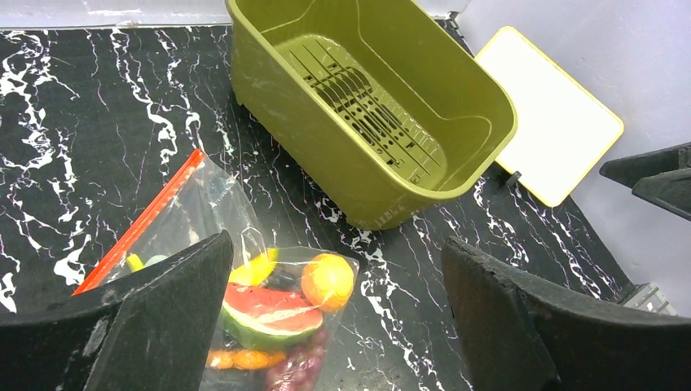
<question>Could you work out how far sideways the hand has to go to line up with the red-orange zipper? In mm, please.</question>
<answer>239 mm to the left.</answer>
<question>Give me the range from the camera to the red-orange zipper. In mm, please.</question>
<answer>376 mm.</answer>
